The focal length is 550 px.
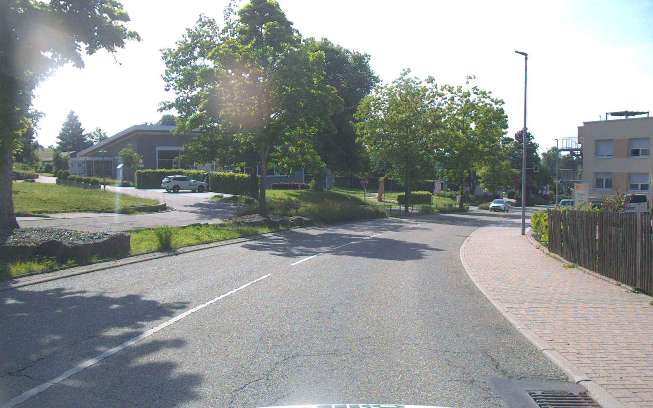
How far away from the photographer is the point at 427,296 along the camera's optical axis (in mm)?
9172

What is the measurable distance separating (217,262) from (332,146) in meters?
43.3

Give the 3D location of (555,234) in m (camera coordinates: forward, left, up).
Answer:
(15.37, -6.27, -0.90)

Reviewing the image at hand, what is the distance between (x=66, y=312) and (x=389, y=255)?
32.6 ft

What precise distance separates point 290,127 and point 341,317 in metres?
19.1

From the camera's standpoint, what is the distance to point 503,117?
61.0m

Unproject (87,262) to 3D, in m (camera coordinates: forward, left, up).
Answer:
(11.99, 5.33, -1.29)

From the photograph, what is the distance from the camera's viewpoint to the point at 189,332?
635cm

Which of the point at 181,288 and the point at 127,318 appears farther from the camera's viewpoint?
the point at 181,288

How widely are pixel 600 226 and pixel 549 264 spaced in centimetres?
236

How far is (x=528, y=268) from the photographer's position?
12445mm

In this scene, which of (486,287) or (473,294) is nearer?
(473,294)

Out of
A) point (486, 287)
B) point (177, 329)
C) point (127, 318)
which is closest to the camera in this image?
point (177, 329)

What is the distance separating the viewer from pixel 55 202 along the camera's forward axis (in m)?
31.9

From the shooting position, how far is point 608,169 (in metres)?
51.1

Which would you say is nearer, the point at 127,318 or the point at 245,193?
the point at 127,318

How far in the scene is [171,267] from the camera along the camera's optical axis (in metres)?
12.4

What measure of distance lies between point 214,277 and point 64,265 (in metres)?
3.33

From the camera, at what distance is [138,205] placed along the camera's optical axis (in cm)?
3325

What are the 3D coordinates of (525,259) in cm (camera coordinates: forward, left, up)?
(1415, -500, -144)

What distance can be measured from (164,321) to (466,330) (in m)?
3.80

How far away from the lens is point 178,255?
14.9 meters

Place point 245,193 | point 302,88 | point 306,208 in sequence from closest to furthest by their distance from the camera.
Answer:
point 302,88 < point 306,208 < point 245,193
